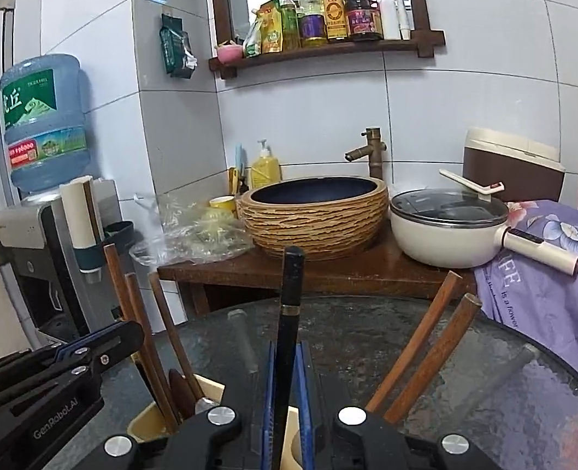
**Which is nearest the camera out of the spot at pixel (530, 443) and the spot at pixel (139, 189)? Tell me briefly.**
Closer: the spot at pixel (530, 443)

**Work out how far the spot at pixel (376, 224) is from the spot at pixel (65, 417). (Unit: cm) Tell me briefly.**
Straight line: 75.8cm.

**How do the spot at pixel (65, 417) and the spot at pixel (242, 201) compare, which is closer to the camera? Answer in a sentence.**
The spot at pixel (65, 417) is closer to the camera.

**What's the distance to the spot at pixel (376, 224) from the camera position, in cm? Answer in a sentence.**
Its depth is about 78.2cm.

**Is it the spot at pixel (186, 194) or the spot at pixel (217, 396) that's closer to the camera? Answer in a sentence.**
The spot at pixel (217, 396) is closer to the camera.

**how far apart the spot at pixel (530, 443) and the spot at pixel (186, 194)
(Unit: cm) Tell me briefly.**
Approximately 101.9cm.

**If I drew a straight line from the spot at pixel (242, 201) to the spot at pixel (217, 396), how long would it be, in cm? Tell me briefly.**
Around 64.7cm, point to point.

